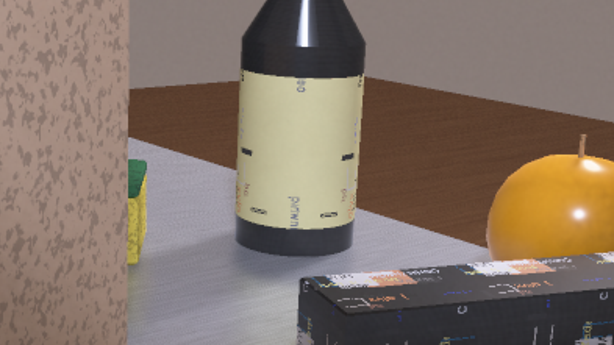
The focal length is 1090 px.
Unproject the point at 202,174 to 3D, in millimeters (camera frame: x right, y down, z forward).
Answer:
(-71, 1, 733)

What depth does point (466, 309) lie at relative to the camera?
0.38 m

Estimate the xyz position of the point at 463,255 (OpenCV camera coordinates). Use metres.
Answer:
(0.083, 0.044, 0.577)

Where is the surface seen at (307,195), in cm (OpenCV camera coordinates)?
(0.0, 1.2, 55.2)

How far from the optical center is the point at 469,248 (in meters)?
0.59

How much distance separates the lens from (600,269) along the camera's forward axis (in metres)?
0.43

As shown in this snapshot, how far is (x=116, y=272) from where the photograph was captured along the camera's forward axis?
16.23 inches

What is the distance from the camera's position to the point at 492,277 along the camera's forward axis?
16.24 inches

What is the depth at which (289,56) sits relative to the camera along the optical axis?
1.761ft

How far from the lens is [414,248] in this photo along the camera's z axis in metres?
0.58

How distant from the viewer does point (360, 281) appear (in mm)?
398

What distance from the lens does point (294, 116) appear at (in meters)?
0.54
